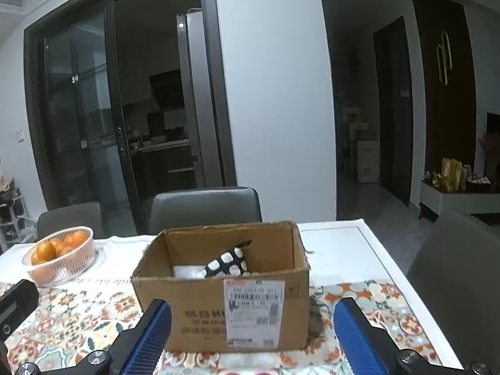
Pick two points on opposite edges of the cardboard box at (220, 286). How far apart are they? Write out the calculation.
Actual span ≈ 20.9 cm
Edge pixels: (219, 224), (222, 353)
Span in pixels = √((222 − 219)² + (353 − 224)²) = 129 px
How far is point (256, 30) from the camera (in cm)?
120.1
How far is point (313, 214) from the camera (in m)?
1.65
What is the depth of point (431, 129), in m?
1.99
